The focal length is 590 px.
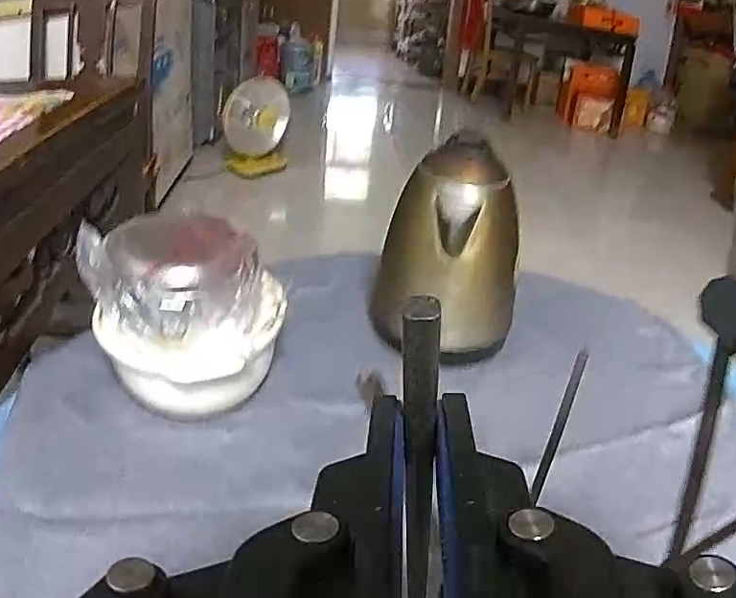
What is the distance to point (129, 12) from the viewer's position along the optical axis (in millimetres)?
1349

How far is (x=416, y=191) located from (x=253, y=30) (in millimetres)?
3489

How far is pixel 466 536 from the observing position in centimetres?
8.1

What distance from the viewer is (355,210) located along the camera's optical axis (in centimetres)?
232.7

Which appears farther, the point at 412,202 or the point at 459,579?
the point at 412,202

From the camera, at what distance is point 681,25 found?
4.02 m

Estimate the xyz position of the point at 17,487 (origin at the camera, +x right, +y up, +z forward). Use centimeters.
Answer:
(-29.9, -16.3, 41.9)

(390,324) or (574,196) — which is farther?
(574,196)

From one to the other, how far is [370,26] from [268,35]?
112.2cm

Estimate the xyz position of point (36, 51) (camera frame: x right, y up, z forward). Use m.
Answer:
(-0.921, 0.654, 1.322)

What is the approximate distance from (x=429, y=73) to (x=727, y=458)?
4.62 m

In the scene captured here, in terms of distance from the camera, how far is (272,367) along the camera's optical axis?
0.60 m

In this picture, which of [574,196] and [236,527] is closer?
[236,527]

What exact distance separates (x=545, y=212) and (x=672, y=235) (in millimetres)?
607

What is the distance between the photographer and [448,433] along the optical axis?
0.11 m

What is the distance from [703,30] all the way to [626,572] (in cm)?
534.6

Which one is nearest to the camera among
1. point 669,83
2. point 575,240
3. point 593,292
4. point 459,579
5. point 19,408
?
point 459,579

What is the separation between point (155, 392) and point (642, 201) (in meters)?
2.78

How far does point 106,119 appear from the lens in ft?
2.41

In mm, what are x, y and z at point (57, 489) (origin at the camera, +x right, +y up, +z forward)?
(-262, -162, 427)

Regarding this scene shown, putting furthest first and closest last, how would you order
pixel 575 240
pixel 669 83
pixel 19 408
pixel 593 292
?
pixel 669 83
pixel 575 240
pixel 593 292
pixel 19 408

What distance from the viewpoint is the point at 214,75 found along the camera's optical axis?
8.845 feet

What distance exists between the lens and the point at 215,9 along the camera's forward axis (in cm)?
250.5
